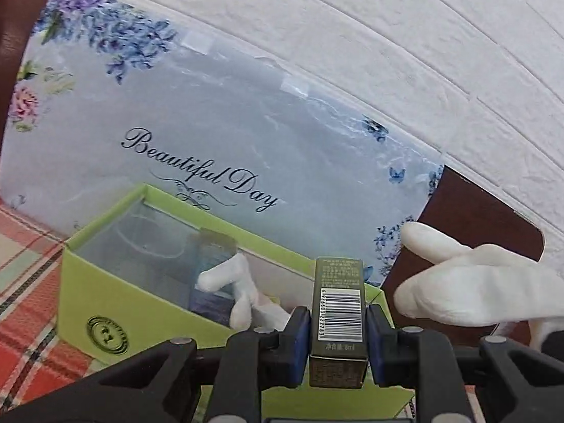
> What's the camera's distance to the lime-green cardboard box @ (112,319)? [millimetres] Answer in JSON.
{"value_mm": 224}
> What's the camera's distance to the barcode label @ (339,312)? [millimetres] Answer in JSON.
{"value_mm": 138}
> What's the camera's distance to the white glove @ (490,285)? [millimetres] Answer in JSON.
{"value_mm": 145}
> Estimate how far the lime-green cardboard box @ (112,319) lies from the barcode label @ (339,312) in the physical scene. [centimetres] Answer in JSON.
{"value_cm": 18}
